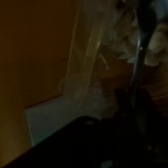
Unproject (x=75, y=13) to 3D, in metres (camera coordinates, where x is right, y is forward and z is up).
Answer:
(-0.007, 0.184, 0.053)

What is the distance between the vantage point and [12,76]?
0.808 ft

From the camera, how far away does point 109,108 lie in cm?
30.9

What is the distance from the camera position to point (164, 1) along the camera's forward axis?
0.12 metres

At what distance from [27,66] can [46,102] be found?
105 millimetres

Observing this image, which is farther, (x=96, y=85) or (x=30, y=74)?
(x=96, y=85)

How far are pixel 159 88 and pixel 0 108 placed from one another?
0.667 feet

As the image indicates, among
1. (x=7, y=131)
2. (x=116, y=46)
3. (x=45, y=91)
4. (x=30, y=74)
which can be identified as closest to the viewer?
(x=116, y=46)

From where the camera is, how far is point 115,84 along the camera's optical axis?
0.34 metres

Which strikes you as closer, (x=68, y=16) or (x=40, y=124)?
(x=68, y=16)

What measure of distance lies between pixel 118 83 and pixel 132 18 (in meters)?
0.20

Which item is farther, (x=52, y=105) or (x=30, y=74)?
(x=52, y=105)

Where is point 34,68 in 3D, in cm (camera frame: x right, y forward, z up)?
(-4.8, 24.4, 1.5)

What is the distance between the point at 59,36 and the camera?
205 millimetres

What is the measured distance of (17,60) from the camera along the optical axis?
0.22 metres

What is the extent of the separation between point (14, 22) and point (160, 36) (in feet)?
0.34

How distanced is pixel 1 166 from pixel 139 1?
2.227ft

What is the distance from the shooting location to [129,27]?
15.7 cm

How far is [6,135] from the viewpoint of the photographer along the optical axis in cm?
43.3

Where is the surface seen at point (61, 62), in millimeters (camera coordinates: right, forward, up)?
(-23, 248, 22)

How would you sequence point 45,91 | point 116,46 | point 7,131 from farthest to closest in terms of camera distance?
point 7,131
point 45,91
point 116,46

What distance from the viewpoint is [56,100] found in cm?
33.0
